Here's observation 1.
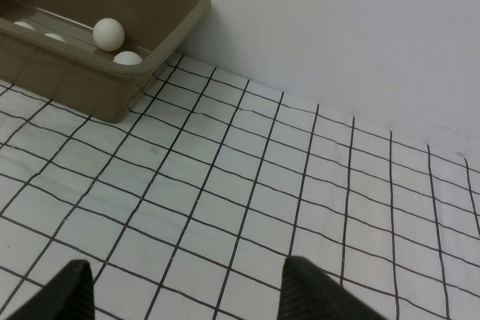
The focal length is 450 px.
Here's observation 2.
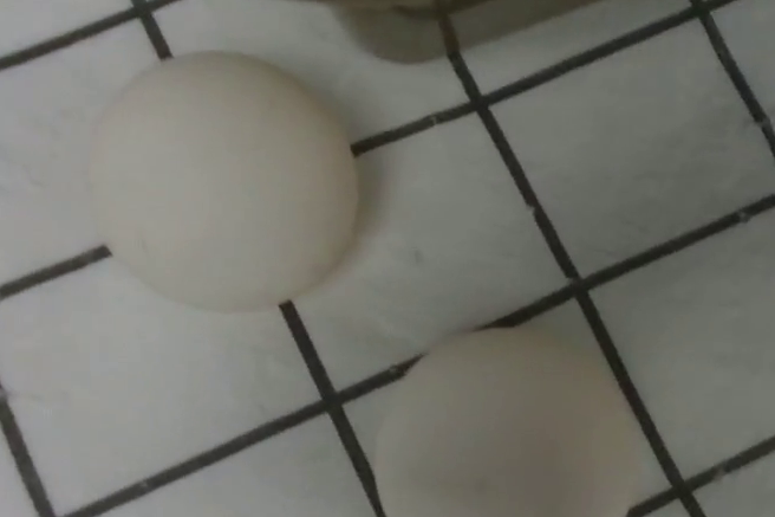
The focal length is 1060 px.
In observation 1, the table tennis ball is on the left.
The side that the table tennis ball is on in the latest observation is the left.
